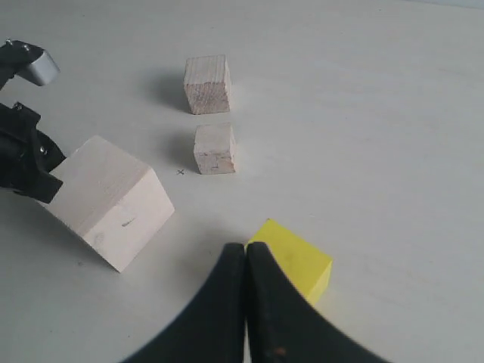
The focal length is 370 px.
The camera is separated from the smallest wooden cube at 215,149 by 38.6cm.
The camera is separated from the small wooden cube at 207,84 by 42.9cm.
The camera is separated from the small pencil cross by 42.3cm.
The camera is separated from the yellow cube at 299,259 by 28.1cm.
The camera is separated from the largest pale wooden cube at 110,200 by 31.3cm.
To fit around the largest pale wooden cube at 110,200, the fingers should spread 10.9cm.
A grasp on the smallest wooden cube at 215,149 requires a jaw opening of about 4.3cm.
The 3D distance between the largest pale wooden cube at 110,200 and the smallest wooden cube at 215,149 comes to 12.0cm.
